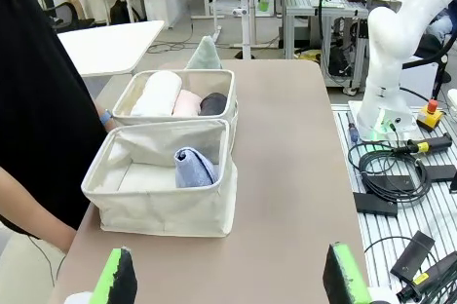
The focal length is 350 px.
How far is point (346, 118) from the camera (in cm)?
120.0
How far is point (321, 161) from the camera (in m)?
0.83
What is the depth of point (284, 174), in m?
0.80
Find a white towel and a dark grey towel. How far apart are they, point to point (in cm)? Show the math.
White towel: at (162, 88), depth ≈ 88.5 cm
Dark grey towel: at (212, 101), depth ≈ 91.4 cm
Offset in the image plane ≈ 13.3 cm
Depth offset = 91.4 − 88.5 = 2.9 cm
Distance = √(offset in the image plane² + depth offset²) = √(13.3² + 2.9²) = 13.6 cm
